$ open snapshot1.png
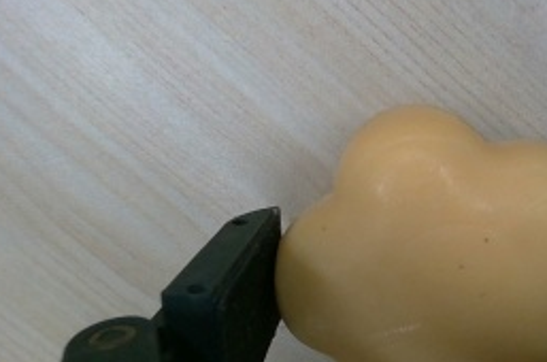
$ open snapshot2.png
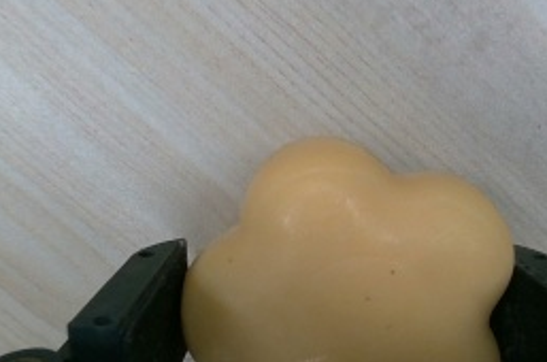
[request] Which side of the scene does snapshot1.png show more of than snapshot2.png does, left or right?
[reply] Left.
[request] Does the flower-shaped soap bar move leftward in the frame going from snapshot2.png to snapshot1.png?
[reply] No.
